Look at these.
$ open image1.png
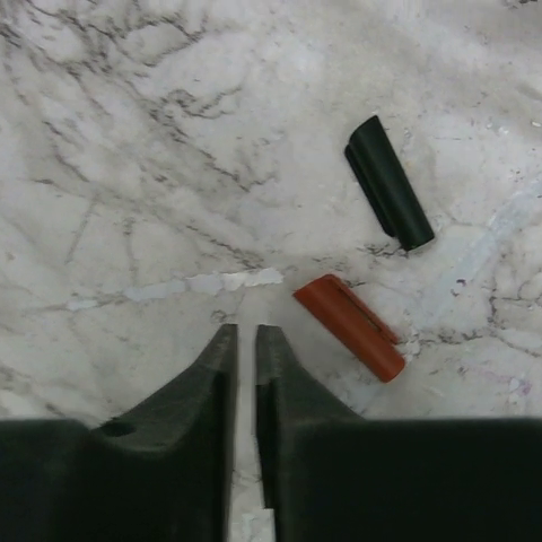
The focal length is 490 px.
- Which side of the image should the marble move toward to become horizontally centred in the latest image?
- right
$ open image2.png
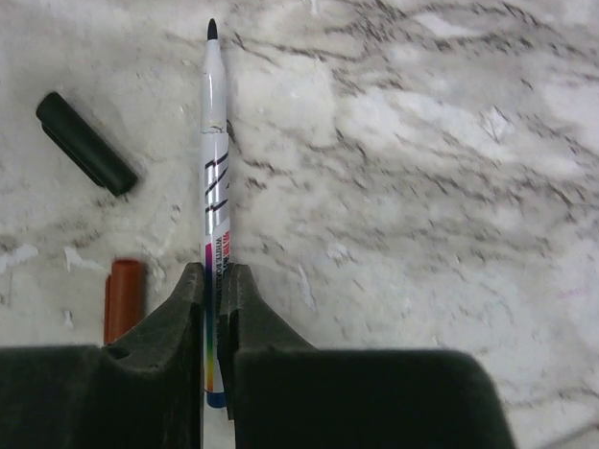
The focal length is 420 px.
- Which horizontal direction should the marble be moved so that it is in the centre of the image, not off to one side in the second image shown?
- left
